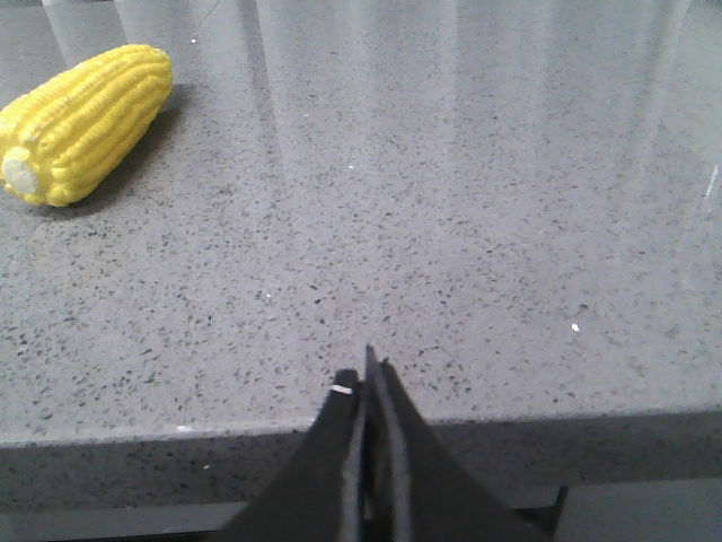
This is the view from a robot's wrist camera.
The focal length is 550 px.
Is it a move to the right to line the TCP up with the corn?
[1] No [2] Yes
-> [1] No
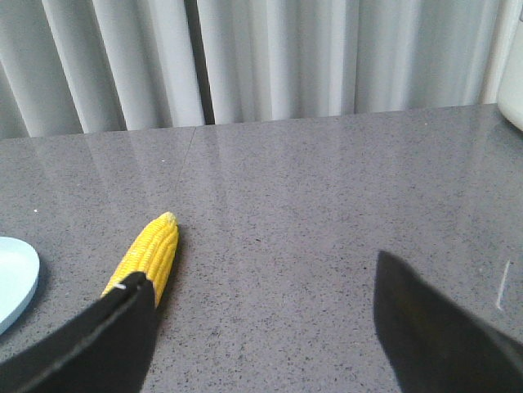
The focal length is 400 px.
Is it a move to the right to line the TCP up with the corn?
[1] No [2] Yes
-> [1] No
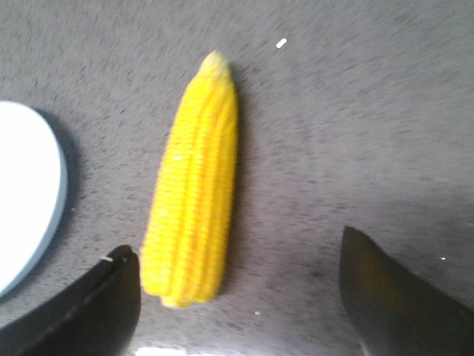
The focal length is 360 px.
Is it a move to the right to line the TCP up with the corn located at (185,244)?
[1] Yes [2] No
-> [2] No
